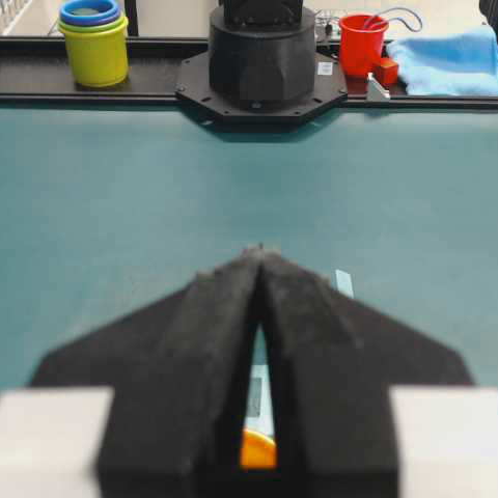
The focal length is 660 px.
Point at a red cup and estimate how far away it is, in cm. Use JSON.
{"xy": [360, 44], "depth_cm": 94.8}
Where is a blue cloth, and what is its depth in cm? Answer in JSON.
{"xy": [451, 61], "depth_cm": 100.9}
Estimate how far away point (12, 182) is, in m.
0.711
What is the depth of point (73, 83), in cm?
96.9
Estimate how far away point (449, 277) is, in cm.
58.0
